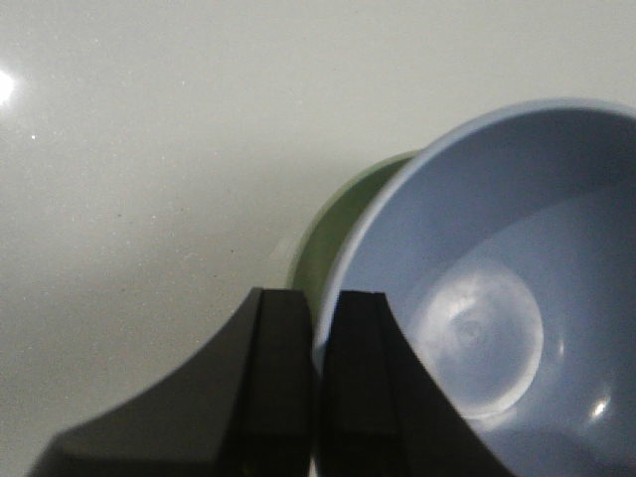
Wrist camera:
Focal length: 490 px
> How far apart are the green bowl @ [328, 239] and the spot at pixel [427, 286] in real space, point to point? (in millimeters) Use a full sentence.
The green bowl @ [328, 239] and the spot at pixel [427, 286] are 78 millimetres apart.
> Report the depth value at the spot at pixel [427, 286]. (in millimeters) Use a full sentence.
The spot at pixel [427, 286] appears at a camera distance of 160 millimetres.
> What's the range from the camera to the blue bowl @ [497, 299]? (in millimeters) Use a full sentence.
The range from the camera to the blue bowl @ [497, 299] is 163 millimetres.
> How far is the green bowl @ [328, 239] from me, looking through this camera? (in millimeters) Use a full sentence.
The green bowl @ [328, 239] sits 230 millimetres from the camera.
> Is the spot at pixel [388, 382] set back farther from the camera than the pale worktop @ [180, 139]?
no
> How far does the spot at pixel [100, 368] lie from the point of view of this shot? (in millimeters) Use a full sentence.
From where the picture was taken, the spot at pixel [100, 368] is about 213 millimetres away.
